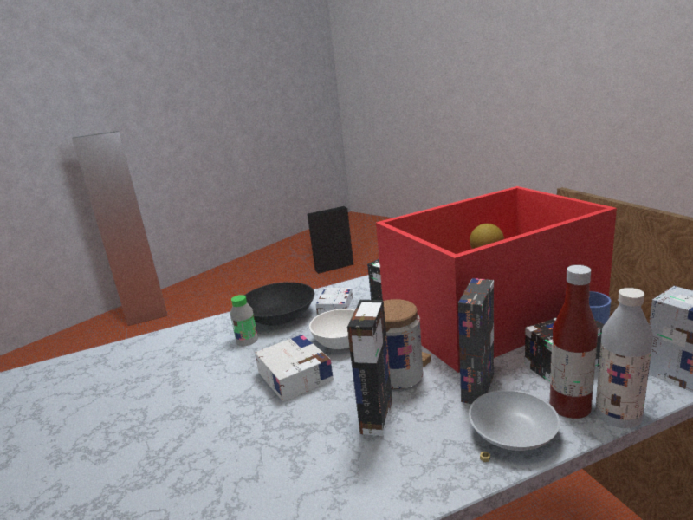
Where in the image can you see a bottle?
(242, 321)

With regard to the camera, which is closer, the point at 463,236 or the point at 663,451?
the point at 463,236

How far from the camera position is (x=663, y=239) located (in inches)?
48.54

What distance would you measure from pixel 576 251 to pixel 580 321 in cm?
27.7

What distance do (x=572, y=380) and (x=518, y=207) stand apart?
53.9 centimetres

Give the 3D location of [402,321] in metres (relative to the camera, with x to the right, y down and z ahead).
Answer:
(0.091, 0.101, 0.823)

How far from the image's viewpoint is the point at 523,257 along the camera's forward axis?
2.914 ft

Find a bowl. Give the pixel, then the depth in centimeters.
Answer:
(332, 328), 107.2 centimeters

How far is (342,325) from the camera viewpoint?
1.075m

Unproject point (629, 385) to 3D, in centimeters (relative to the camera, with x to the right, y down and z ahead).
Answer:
(39.3, 17.4, 70.4)

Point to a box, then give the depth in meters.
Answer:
[333, 299], 1.169 meters

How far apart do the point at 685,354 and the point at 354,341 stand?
0.514m

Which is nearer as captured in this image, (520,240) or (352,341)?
(352,341)

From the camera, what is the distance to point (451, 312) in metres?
0.867

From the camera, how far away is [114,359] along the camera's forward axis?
1076 millimetres

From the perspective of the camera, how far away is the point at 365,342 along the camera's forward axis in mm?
712

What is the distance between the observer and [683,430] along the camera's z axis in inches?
51.41

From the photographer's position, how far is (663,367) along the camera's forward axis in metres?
0.813

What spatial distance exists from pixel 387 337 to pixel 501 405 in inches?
8.03

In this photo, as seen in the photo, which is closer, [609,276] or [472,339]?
[472,339]
